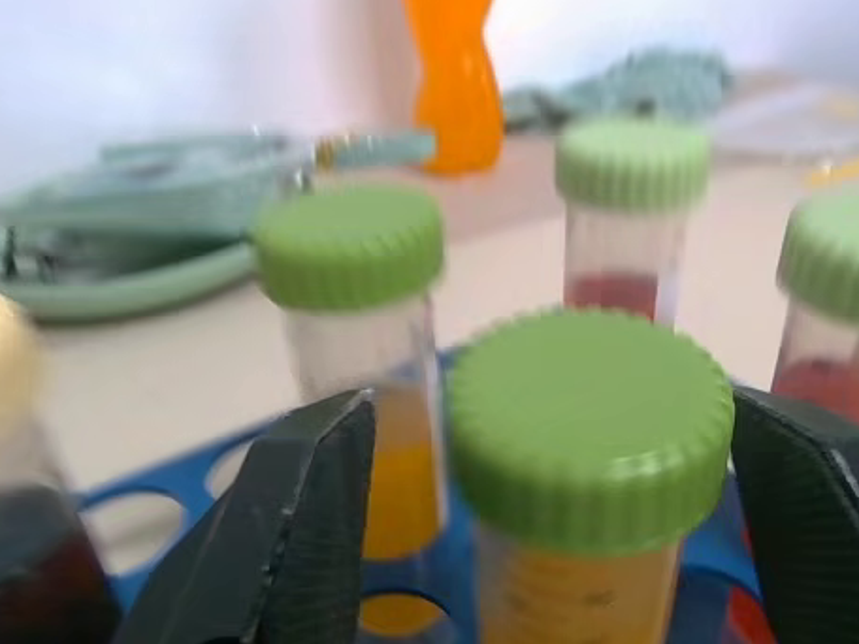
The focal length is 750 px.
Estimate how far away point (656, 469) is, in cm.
7.3
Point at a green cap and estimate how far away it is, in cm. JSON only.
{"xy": [590, 417], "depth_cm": 7.9}
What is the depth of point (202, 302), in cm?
36.5
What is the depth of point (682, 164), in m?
0.154
